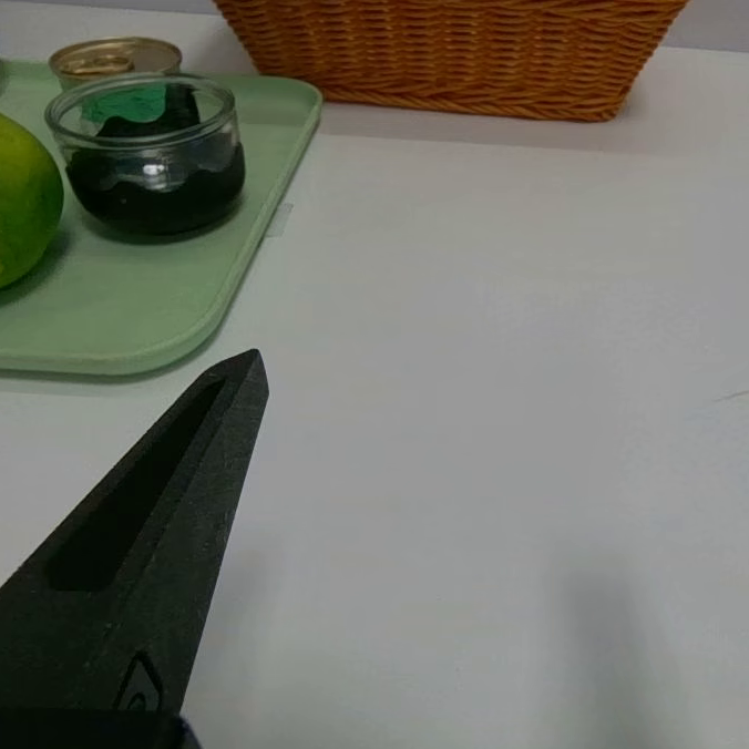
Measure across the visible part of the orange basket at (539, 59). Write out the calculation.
Real span ~ 23.6 cm
Opposite edges: (253, 60), (646, 60)
Span in the image = 646 - 253 = 393 px
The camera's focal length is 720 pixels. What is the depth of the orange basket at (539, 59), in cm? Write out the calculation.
Distance from the camera = focal length * real span / span in the image = 720 * 23.6 / 393 = 43.2 cm
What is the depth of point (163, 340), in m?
0.258
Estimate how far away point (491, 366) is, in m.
0.274
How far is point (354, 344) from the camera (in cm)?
27.9
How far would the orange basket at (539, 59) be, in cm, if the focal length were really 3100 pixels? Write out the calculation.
Distance from the camera = focal length * real span / span in the image = 3100 * 23.6 / 393 = 186.2 cm
